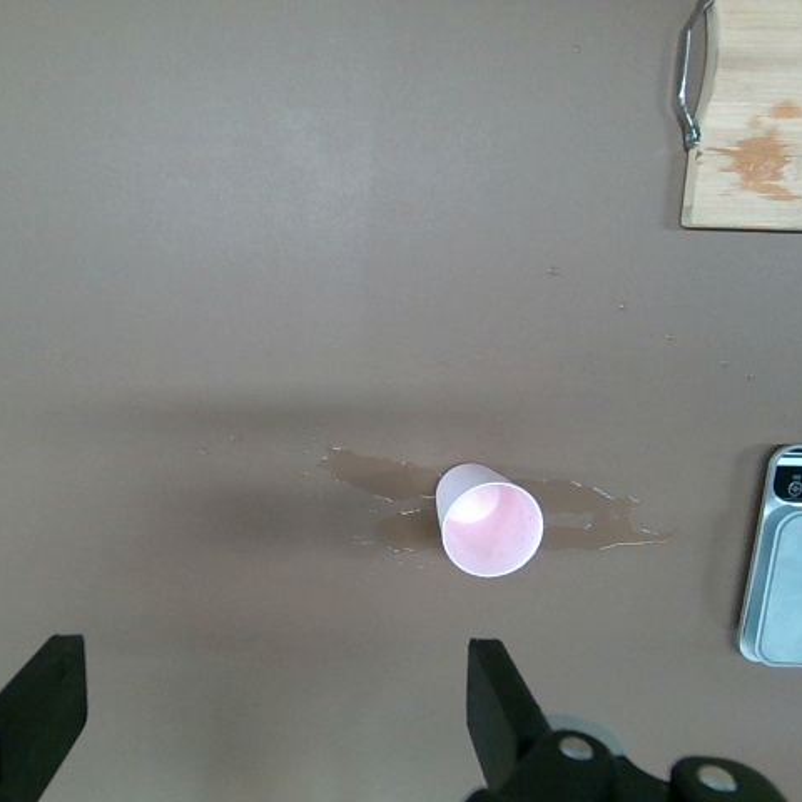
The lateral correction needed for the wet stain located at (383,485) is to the right.
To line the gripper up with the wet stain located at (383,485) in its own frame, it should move 6.4 centimetres right and 3.9 centimetres down.
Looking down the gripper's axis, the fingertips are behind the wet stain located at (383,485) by 39.6 centimetres.
